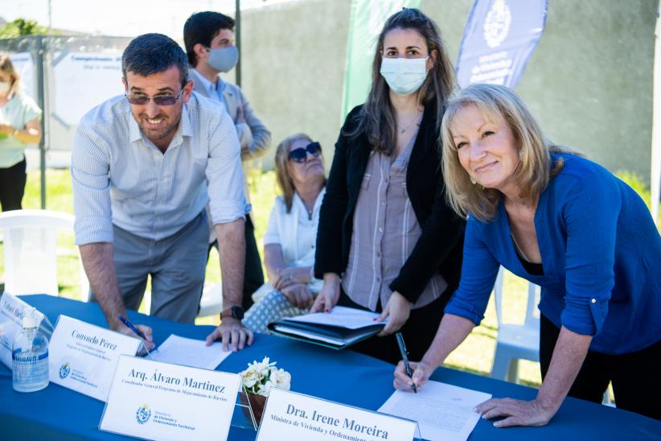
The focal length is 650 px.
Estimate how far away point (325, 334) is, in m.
1.927
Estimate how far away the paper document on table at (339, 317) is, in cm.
205.7
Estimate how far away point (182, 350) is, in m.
1.956
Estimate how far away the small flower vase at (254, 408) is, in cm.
144.1
